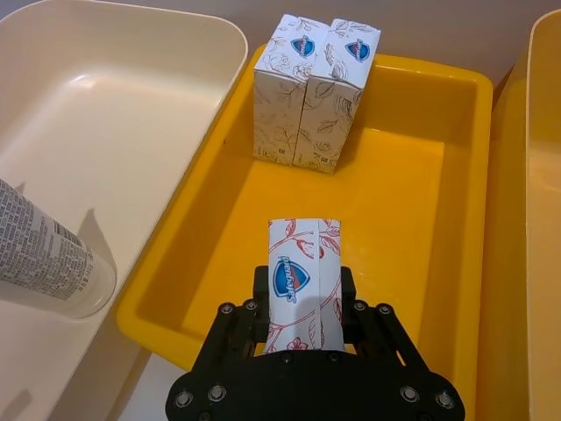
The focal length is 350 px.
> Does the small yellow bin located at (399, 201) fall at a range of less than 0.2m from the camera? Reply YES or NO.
NO
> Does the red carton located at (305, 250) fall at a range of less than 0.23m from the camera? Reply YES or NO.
YES
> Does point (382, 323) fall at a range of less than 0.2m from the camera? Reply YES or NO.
YES
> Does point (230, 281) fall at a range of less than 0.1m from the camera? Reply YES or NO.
NO
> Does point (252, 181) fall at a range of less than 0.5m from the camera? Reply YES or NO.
YES
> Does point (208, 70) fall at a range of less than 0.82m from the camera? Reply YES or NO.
YES
